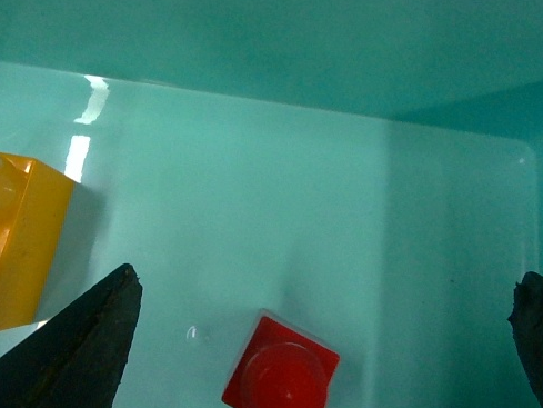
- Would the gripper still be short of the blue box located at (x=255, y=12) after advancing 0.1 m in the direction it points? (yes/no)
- no
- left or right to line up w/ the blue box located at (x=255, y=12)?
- left
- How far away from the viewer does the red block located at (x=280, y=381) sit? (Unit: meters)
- 0.131 m
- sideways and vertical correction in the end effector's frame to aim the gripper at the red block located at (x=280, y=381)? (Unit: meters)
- 0.010 m to the left, then 0.050 m down
